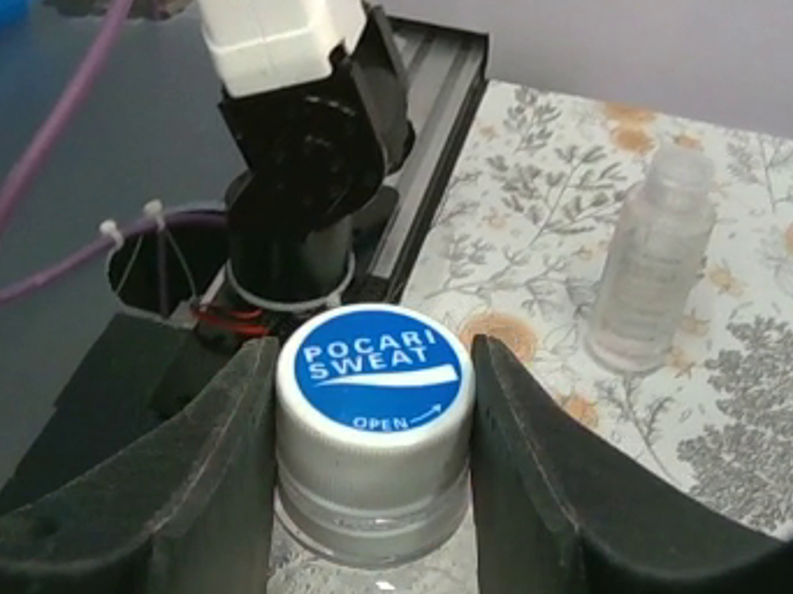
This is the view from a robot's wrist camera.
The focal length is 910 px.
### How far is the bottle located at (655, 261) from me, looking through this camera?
~15.8 in

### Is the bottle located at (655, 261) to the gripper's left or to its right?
right

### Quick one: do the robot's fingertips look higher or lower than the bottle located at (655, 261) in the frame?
lower

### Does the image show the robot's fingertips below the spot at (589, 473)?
no

